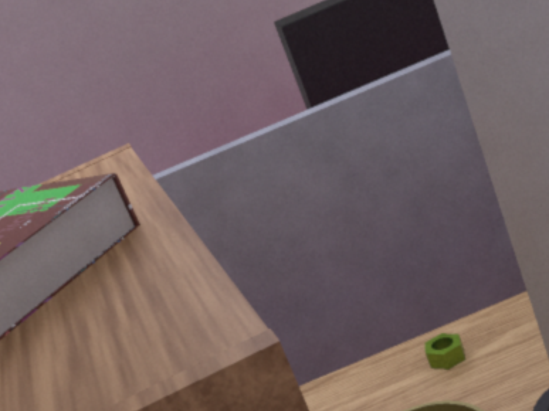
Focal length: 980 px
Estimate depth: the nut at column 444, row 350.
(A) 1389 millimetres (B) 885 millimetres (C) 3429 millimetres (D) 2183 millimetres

(B)

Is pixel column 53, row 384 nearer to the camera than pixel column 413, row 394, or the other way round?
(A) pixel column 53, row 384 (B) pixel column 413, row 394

(A)

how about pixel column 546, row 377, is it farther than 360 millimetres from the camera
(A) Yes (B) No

(A)

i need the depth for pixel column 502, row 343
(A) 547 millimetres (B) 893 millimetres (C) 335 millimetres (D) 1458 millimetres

(B)

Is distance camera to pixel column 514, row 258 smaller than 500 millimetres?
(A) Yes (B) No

(B)

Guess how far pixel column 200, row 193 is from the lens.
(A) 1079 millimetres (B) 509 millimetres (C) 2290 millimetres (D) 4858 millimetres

(A)

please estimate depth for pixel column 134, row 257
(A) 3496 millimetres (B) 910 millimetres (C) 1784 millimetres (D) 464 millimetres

(D)

